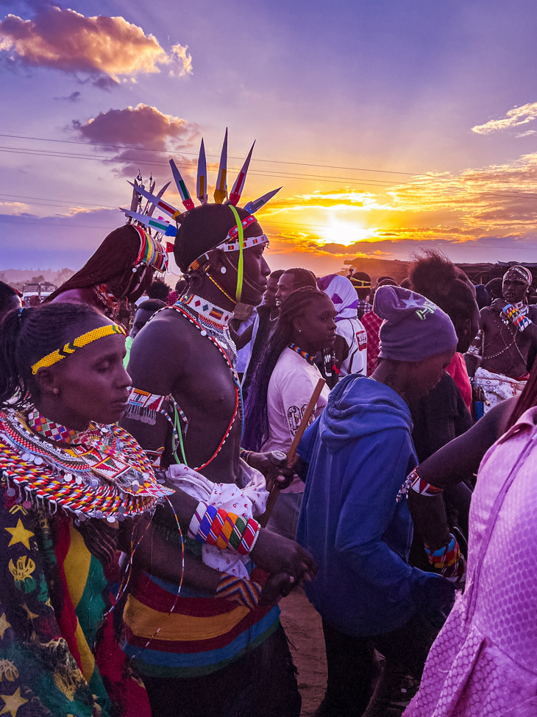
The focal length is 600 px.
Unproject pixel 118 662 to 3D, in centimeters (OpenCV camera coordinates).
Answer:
(-46, 92, 183)

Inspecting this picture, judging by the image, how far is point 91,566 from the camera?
5.60 ft

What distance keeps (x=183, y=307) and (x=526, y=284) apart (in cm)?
575

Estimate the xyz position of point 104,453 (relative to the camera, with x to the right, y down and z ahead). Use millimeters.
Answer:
(-498, 286, 1827)

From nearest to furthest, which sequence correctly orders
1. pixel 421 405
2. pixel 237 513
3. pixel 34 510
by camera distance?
pixel 34 510
pixel 237 513
pixel 421 405

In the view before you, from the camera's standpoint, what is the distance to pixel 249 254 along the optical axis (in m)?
2.84

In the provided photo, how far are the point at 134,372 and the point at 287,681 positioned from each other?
130 cm

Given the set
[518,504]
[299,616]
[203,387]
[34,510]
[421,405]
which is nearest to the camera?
[518,504]

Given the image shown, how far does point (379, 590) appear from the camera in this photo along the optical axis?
2321mm

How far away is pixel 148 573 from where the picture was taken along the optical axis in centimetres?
206

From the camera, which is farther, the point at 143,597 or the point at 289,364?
the point at 289,364

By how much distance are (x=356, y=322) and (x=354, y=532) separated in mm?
4347

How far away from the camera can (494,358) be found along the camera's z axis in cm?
689

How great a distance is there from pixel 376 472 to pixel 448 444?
311 mm

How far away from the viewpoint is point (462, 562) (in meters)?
2.64

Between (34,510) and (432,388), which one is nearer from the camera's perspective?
(34,510)

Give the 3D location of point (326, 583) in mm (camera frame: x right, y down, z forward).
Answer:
(234, 908, 2430)

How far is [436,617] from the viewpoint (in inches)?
91.6

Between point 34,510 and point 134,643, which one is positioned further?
point 134,643

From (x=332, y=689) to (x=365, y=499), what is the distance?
0.88 m

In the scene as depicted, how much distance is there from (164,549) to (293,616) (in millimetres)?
3365

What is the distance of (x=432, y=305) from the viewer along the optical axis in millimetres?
2655

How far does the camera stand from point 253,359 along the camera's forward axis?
4888mm
